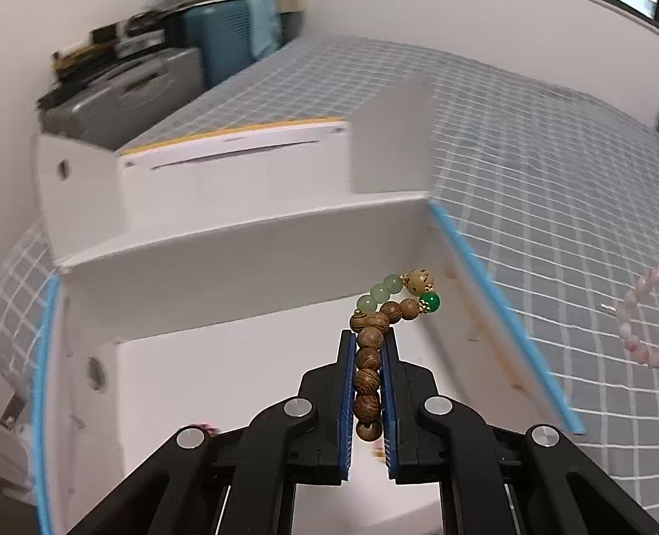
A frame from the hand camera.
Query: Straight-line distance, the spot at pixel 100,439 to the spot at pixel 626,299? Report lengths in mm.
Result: 644 mm
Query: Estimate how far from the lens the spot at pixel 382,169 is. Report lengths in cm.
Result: 39.1 cm
